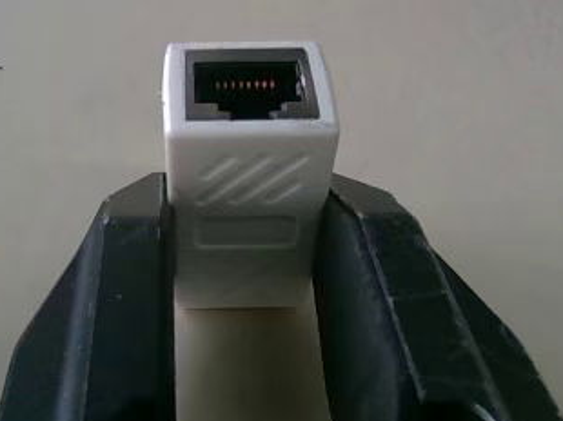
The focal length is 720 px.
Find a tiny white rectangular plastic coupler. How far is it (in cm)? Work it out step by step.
Position in the image: (247, 160)
Opposite edges: (168, 177), (334, 172)
Apparent size = sqrt((334 - 168)^2 + (177 - 172)^2) = 166 px
Physical size ≈ 2.0 cm
Distance from the camera = focal length * physical size / apparent size = 720 * 2.0 / 166 = 8.7 cm
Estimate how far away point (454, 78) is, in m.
0.15
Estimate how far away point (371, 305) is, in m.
0.07
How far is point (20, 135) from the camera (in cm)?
13.6
